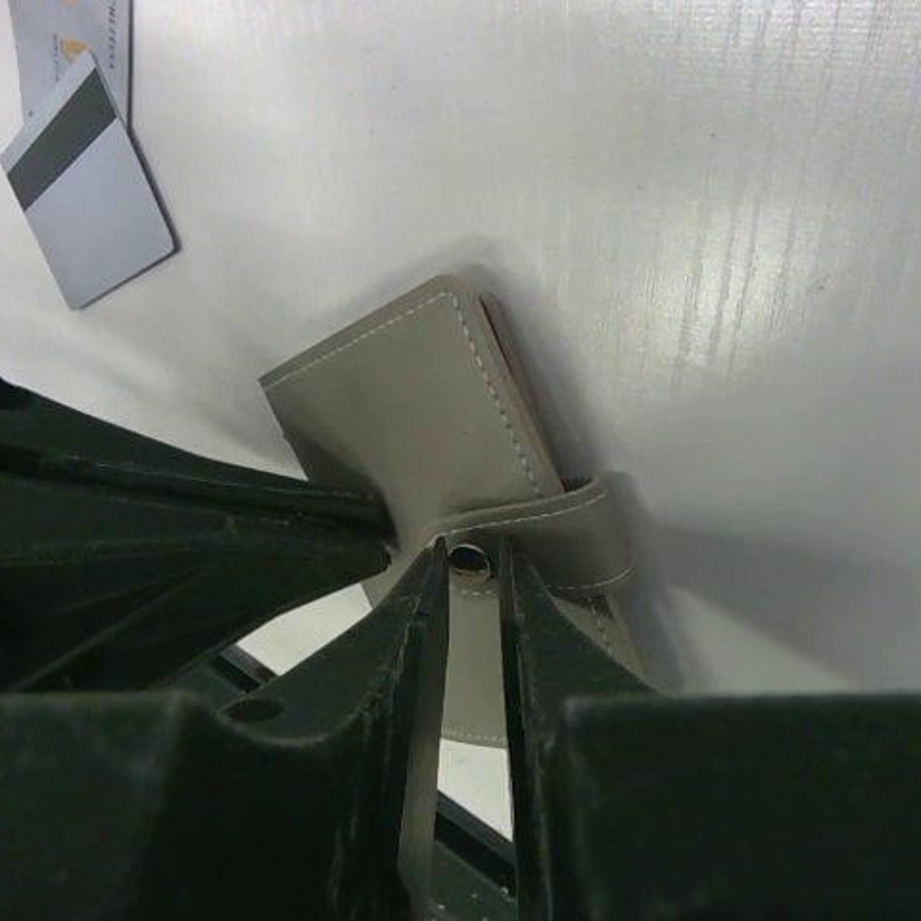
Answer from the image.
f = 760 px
> my fingertips and the silver-grey credit card @ (73, 171): how far apart? In m, please.
The straight-line distance between the gripper tips and the silver-grey credit card @ (73, 171) is 0.180 meters.
